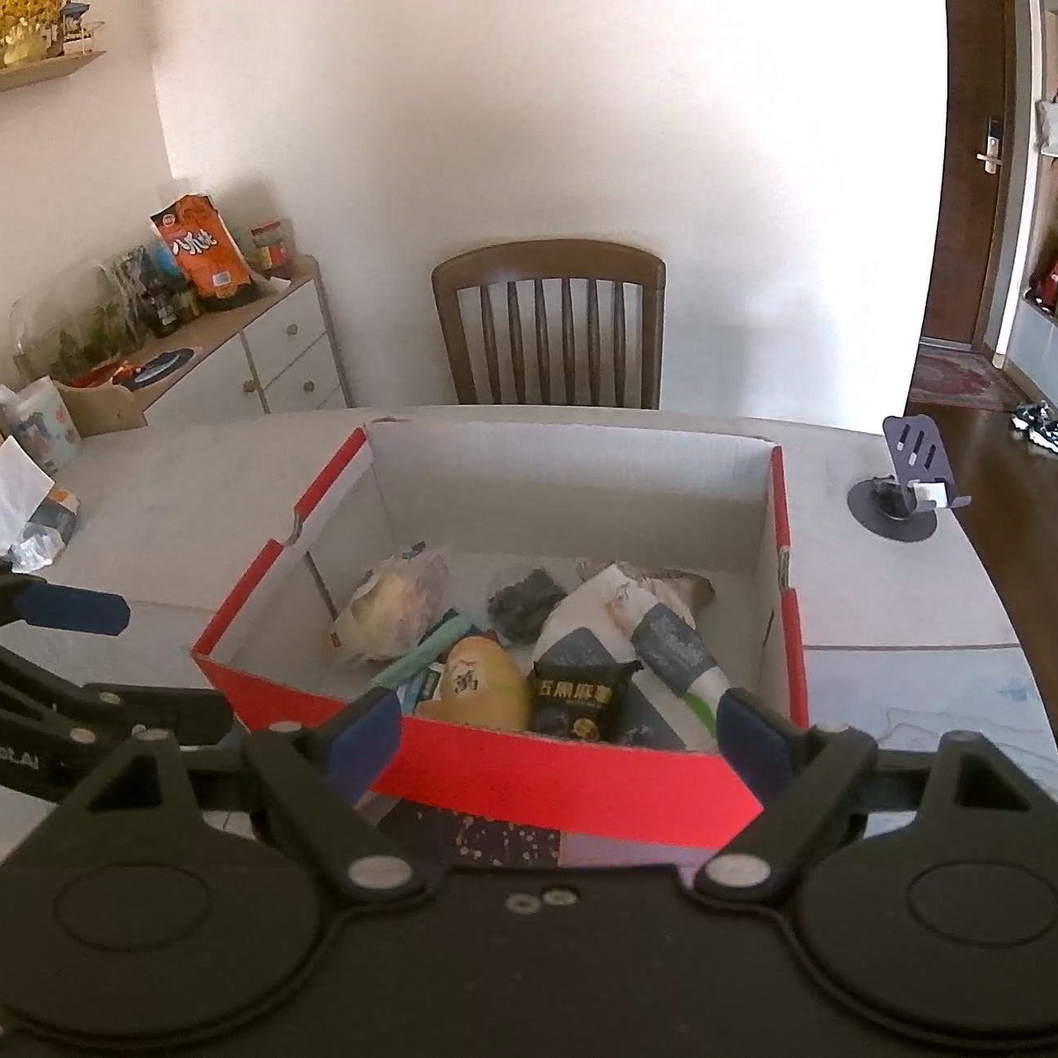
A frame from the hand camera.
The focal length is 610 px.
(1) For a person standing opposite the camera and facing it, which side of the wrapped bun is the black snack packet at pixel (x=579, y=701) on from their point of view, right or left?
Solution: left
(2) If a robot misplaced the wrapped bun onto the black snack packet at pixel (x=579, y=701)'s location, which direction in the image fixes it, right or left?
Solution: left
